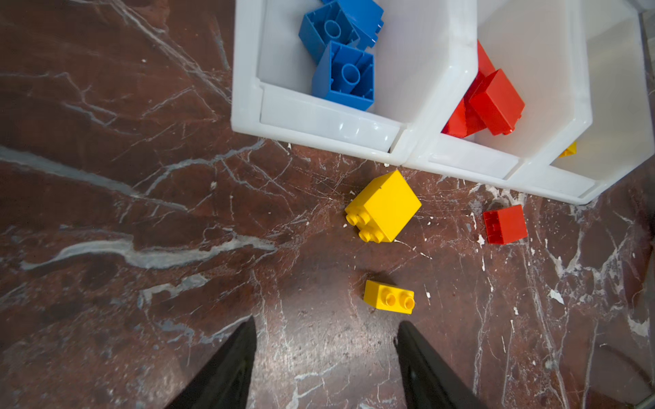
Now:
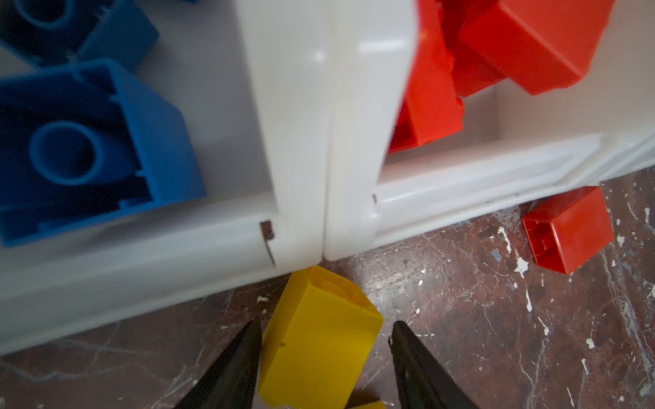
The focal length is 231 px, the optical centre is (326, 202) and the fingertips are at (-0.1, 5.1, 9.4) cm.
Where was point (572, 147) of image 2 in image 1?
[507, 156]
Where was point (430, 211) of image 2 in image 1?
[450, 161]
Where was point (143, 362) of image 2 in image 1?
[287, 198]
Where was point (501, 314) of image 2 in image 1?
[468, 264]
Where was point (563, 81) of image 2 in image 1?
[505, 130]
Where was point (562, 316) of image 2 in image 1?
[501, 283]
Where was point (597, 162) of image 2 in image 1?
[517, 169]
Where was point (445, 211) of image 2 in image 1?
[455, 165]
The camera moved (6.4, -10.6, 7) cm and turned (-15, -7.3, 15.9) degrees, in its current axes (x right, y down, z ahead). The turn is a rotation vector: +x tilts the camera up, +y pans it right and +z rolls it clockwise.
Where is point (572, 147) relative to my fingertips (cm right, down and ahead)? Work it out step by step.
Same point in image 1: (507, 156)
Lens distortion: small
Without the rotation = (507, 156) rotated by (15, 7.3, -15.9) degrees = (555, 9)
Parallax in y = 9 − 147 = -138 px
Pixels from centre = 9 − 202 = -193 px
Depth = (focal length × move down − pixels from centre × move ahead) / parallax = (231 × (-10.6) − (-193) × 7) / (-138) = (-2448.6 − (-1351)) / (-138) = -1097.6 / (-138) = 8.0 cm
Right of the camera = (x − centre x) × depth / focal length = (572 − 326) × 8.0 / 231 = 8.5 cm
Down from the camera = (y − centre y) × depth / focal length = (147 − 202) × 8.0 / 231 = -1.9 cm
From the fingertips = (right, down, depth) − fingertips = (8.5, -1.9, 8.0) − (-0.1, 5.1, 9.4) = (8.6, -7.0, -1.4) cm
Between the fingers? no
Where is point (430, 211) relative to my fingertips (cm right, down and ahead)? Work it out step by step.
Same point in image 1: (450, 161)
Lens distortion: small
Without the rotation = (450, 161) rotated by (15, 7.3, -15.9) degrees = (479, 43)
Parallax in y = 43 − 211 = -168 px
Pixels from centre = 43 − 202 = -159 px
Depth = (focal length × move down − pixels from centre × move ahead) / parallax = (231 × (-10.6) − (-159) × 7) / (-168) = (-2448.6 − (-1113)) / (-168) = -1335.6 / (-168) = 7.9 cm
Right of the camera = (x − centre x) × depth / focal length = (430 − 326) × 7.9 / 231 = 3.6 cm
Down from the camera = (y − centre y) × depth / focal length = (211 − 202) × 7.9 / 231 = 0.3 cm
From the fingertips = (right, down, depth) − fingertips = (3.6, 0.3, 7.9) − (-0.1, 5.1, 9.4) = (3.7, -4.8, -1.5) cm
Between the fingers? no
